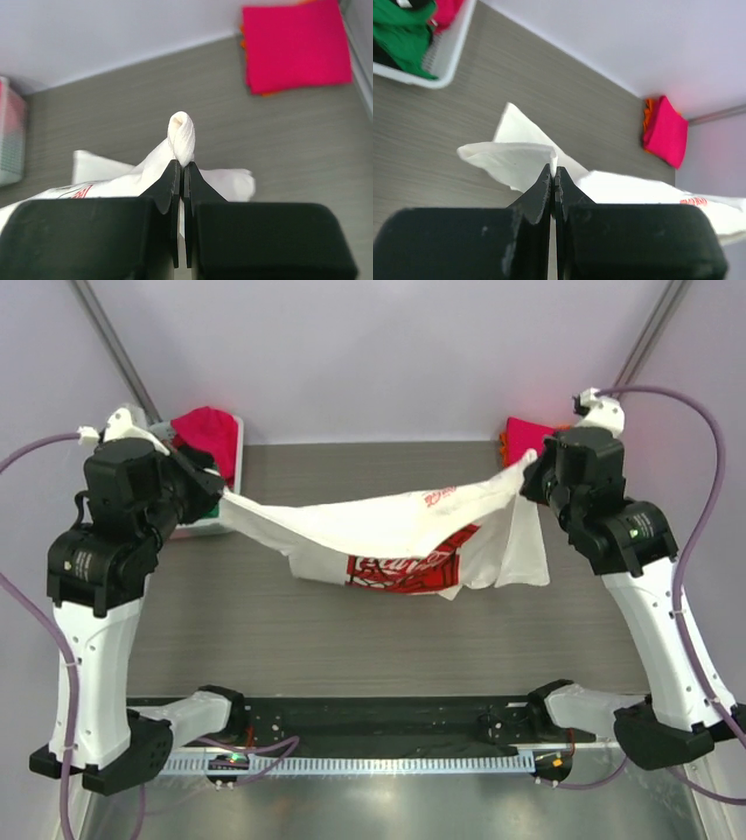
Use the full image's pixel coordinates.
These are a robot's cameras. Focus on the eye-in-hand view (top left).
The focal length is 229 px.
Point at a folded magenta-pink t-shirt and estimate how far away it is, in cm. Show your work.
Position in the image: (297, 43)
Opposite edges: (243, 51), (347, 42)
Apparent size = √((347 - 243)² + (51 - 42)²) = 104 px
Actual size ≈ 22.8 cm
Depth = focal length · actual size / apparent size = 229 · 22.8 / 104 = 50.2 cm
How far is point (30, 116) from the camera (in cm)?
72.6
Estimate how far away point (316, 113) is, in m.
0.509
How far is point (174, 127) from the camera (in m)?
0.150
